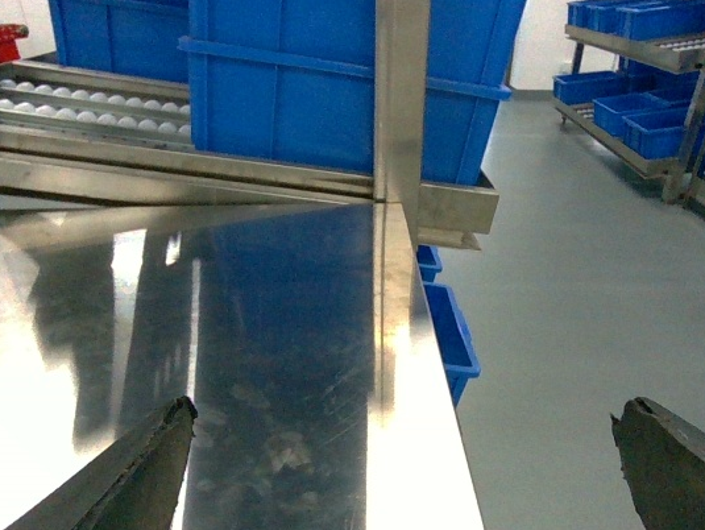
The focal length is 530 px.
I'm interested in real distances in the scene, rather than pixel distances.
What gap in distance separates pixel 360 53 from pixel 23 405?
0.598 meters

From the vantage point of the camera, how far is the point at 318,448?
35.0 cm

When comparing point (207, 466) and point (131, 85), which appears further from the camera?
point (131, 85)

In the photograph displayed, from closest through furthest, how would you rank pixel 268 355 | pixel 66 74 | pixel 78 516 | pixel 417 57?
1. pixel 78 516
2. pixel 268 355
3. pixel 417 57
4. pixel 66 74

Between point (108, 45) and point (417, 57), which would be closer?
point (417, 57)

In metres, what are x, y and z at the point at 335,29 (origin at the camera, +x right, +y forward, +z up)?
(-0.024, 0.739, 0.323)

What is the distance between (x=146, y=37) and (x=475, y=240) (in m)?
0.850

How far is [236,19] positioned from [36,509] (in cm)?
77.7

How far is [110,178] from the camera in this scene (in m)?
0.750

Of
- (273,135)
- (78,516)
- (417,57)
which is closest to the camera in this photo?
(78,516)

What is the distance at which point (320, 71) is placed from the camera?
29.96 inches

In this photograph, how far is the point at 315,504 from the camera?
31.1 cm

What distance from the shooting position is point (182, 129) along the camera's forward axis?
3.215 ft

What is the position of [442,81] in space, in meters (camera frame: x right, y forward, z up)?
(0.126, 0.753, 0.258)

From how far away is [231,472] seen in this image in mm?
333

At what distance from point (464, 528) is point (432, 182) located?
0.594 meters

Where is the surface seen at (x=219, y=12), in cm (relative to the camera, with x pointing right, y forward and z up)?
(-18.3, 73.9, 34.6)

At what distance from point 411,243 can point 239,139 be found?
34.1 cm

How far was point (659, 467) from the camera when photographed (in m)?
0.083

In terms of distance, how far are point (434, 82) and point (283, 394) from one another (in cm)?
52.8

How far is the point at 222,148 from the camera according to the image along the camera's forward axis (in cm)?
82.7

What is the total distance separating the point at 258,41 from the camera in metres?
0.753

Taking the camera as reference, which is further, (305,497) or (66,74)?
(66,74)
